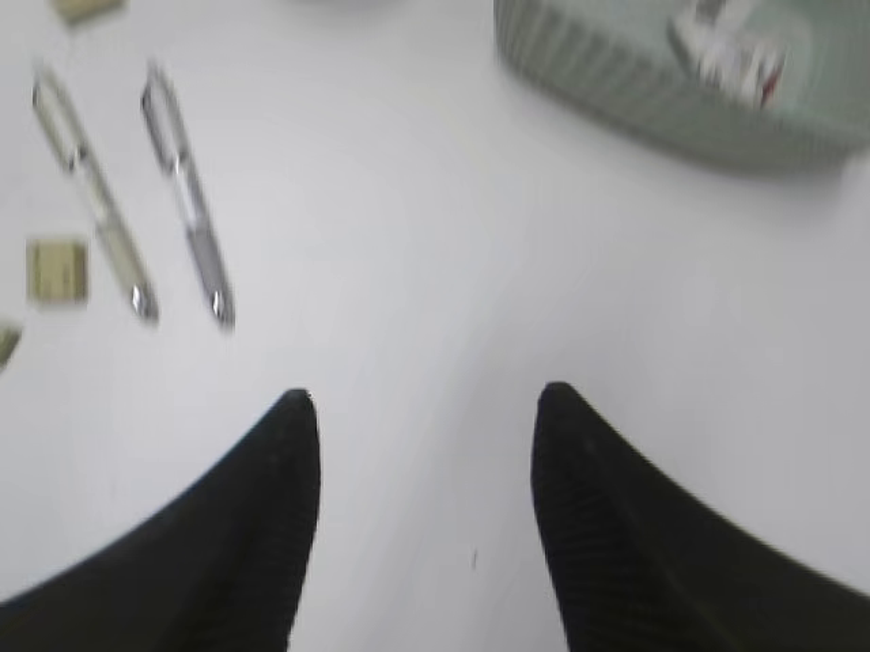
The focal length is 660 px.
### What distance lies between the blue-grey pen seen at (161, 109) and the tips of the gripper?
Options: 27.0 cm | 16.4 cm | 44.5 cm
27.0 cm

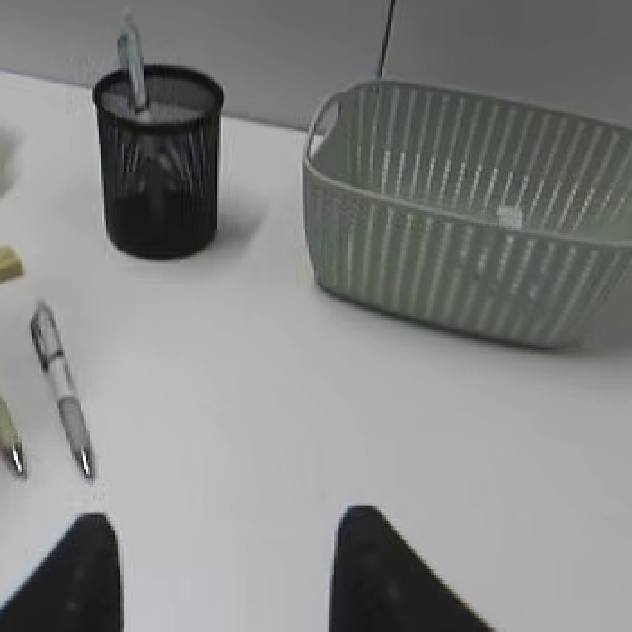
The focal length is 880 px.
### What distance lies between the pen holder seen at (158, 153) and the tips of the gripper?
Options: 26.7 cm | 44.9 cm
44.9 cm

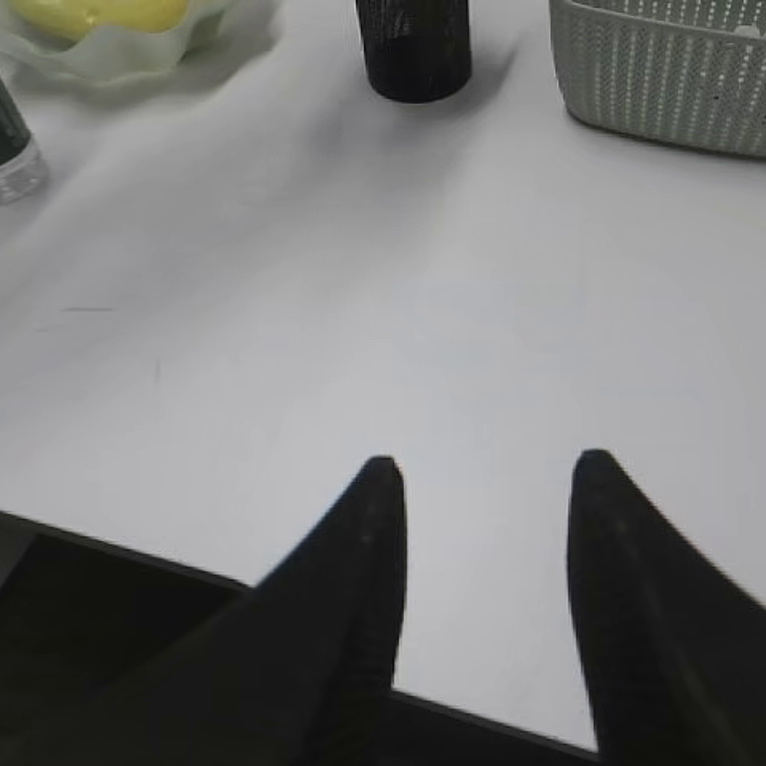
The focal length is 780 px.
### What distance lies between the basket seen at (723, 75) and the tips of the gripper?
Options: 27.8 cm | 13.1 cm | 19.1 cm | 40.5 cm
40.5 cm

